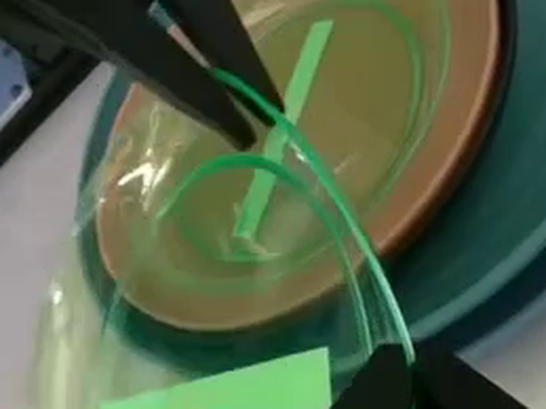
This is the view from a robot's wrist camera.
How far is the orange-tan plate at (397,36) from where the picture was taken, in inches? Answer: Looks like 9.5 in.
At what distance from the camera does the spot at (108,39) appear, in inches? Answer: It's 6.2 in away.
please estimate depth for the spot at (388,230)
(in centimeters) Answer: Approximately 19.8 cm.
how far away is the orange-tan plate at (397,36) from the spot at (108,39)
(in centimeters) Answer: Roughly 11.8 cm.
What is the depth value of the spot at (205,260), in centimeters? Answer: Looks like 24.5 cm.
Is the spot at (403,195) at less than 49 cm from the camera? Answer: Yes.
